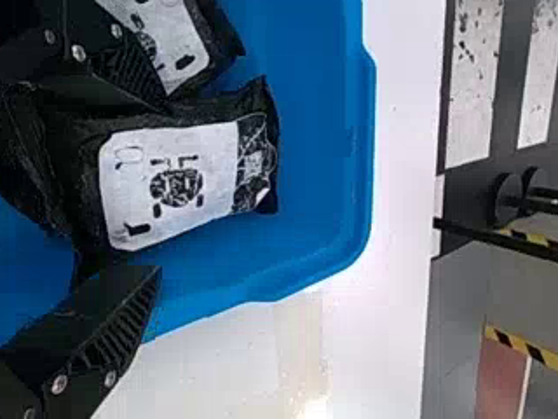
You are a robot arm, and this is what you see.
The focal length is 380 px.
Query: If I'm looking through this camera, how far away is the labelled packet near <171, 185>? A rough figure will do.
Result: 0.18 m
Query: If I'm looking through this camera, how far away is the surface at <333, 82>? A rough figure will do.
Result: 0.21 m
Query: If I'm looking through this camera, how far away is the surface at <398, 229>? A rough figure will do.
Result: 0.37 m
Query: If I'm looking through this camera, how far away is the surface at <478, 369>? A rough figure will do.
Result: 2.44 m
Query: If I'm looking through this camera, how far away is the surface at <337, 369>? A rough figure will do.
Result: 0.36 m
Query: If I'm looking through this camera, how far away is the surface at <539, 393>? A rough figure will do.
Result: 3.30 m
